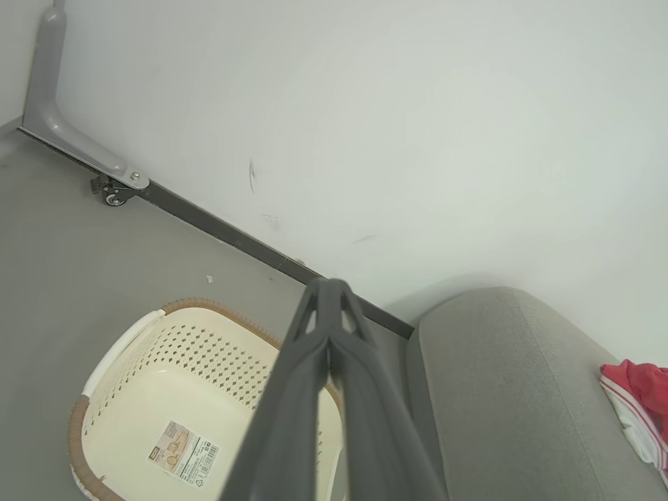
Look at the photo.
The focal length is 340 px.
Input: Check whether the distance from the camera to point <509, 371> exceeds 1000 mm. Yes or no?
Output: No.
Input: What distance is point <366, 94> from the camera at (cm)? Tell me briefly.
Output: The range from the camera to point <366, 94> is 50.1 cm.
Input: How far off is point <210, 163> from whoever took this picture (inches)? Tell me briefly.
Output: Relative to the camera, point <210, 163> sits at a depth of 23.1 in.
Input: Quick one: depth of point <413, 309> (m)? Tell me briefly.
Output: Seen from the camera, point <413, 309> lies at a depth of 0.821 m.
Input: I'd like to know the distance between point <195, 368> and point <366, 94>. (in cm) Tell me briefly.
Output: The Euclidean distance from point <195, 368> to point <366, 94> measures 46.0 cm.
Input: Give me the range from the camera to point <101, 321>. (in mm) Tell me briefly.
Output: Looking through the camera, point <101, 321> is about 462 mm away.
